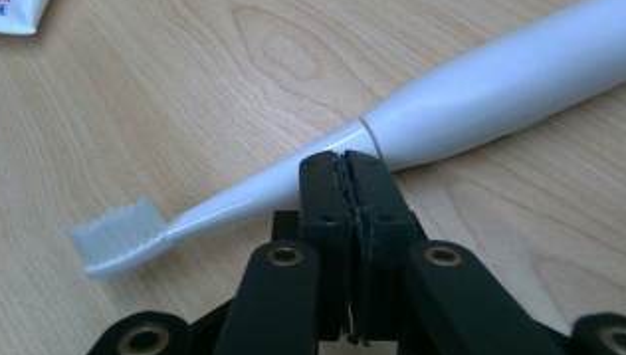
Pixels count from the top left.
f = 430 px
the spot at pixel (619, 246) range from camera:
10.8 centimetres.
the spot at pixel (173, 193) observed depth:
13.1 centimetres.
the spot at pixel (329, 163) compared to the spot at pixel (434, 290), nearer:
The spot at pixel (434, 290).
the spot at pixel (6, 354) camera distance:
11.9 centimetres.
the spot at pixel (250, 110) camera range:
13.8 centimetres.
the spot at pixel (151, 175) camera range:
13.5 centimetres.
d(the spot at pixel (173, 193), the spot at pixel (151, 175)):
1.0 centimetres.
